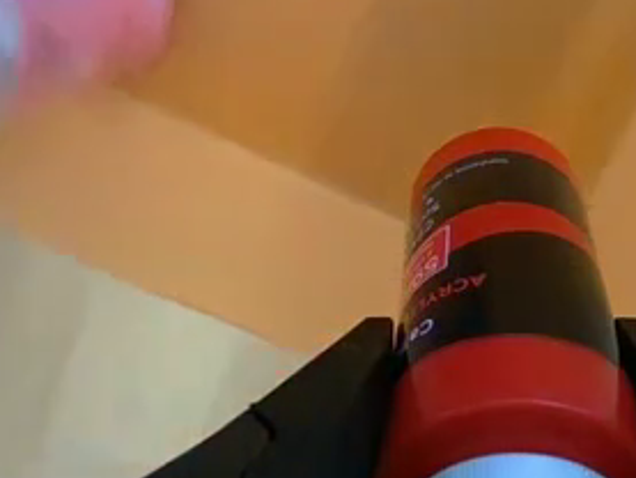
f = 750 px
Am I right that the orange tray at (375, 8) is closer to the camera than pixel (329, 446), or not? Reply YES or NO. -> NO
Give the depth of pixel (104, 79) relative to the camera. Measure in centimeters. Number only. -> 18.3
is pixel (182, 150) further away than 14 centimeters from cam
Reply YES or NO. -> YES
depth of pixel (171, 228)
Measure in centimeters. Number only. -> 16.8
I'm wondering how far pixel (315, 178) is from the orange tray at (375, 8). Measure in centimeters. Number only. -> 4.7
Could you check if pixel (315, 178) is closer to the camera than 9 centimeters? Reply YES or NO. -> NO
